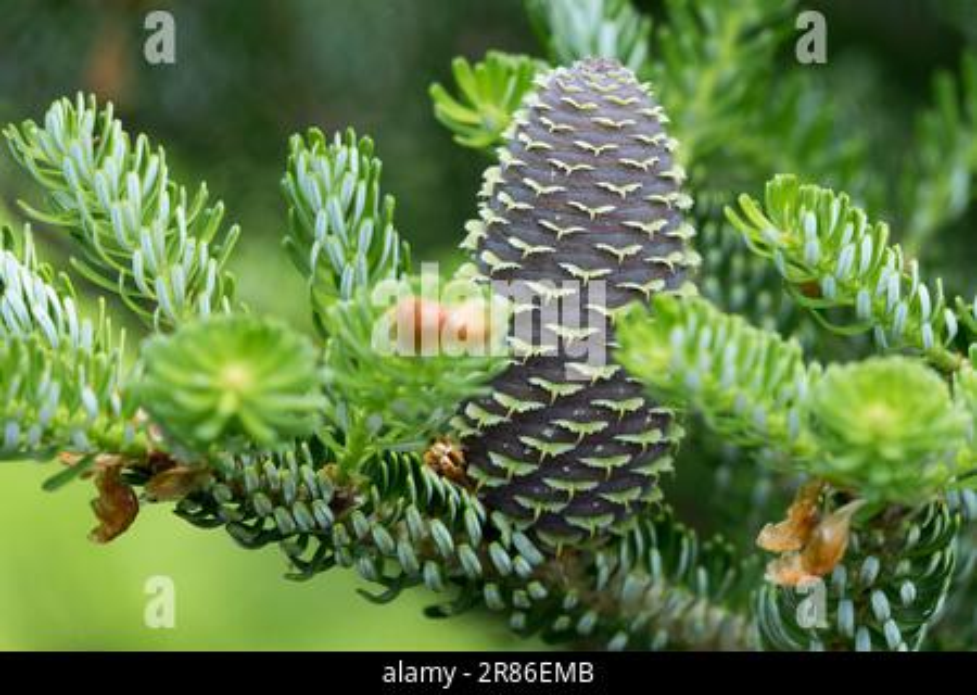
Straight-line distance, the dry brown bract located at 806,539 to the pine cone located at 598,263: 4 cm.
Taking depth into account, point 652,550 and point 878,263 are 6 cm apart.
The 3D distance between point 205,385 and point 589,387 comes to 6 cm.
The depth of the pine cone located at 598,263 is 26 cm.
